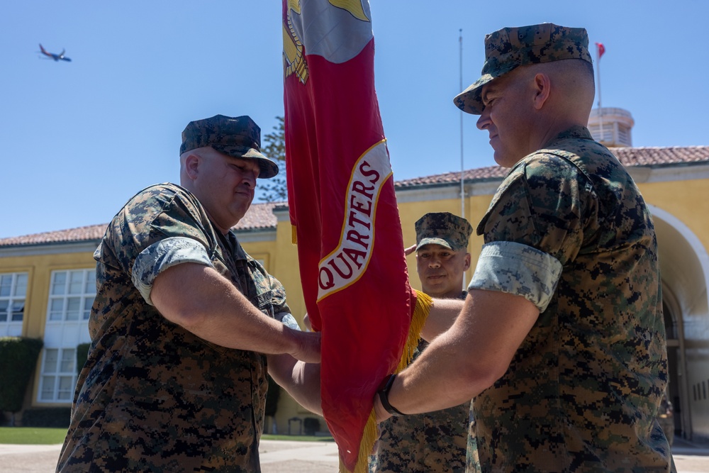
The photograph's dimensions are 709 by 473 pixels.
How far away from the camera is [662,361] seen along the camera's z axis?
7.08 feet

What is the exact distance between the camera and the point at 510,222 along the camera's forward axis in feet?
6.52

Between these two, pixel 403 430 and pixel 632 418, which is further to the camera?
pixel 403 430

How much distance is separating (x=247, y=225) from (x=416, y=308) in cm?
2301

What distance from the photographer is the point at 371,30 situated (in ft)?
10.3

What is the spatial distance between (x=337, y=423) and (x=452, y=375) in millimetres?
758

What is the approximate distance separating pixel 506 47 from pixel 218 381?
1.73m

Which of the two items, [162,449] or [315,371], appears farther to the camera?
[315,371]

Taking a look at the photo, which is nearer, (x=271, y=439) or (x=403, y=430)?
(x=403, y=430)

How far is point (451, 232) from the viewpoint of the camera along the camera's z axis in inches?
203

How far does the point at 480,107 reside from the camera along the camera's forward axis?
2.67 metres

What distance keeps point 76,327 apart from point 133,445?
1101 inches

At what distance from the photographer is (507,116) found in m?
2.41

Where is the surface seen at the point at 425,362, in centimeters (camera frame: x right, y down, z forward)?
(22, 40, 213)

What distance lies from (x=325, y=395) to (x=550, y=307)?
1078 millimetres

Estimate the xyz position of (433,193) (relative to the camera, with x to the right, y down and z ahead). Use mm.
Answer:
(2425, -1327, 20469)

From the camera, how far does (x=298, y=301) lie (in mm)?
22109

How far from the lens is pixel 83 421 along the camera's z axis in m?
2.57

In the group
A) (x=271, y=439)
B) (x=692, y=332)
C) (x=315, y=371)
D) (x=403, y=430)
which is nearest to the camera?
(x=315, y=371)

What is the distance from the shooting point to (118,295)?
2.75 meters

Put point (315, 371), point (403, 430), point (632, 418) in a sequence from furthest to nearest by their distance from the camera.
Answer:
point (403, 430)
point (315, 371)
point (632, 418)

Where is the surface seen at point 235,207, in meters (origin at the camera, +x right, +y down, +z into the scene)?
(-0.58, -0.14, 3.23)

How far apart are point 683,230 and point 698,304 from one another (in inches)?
103
